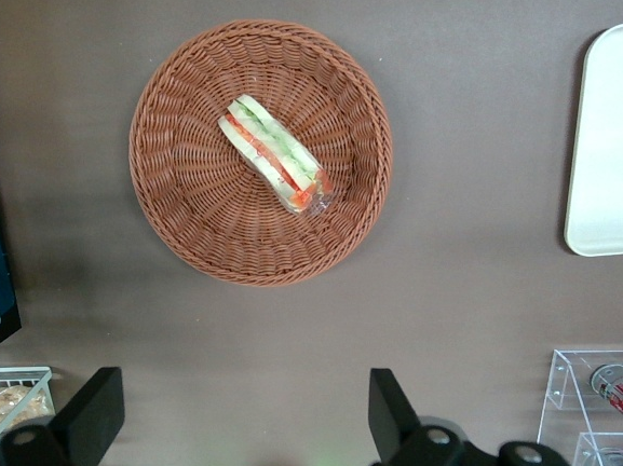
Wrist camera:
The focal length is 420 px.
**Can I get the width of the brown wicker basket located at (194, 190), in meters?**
roughly 0.291 m

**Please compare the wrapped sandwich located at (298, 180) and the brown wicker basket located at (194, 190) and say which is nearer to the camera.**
the wrapped sandwich

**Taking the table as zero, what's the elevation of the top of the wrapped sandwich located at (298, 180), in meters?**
roughly 0.128 m

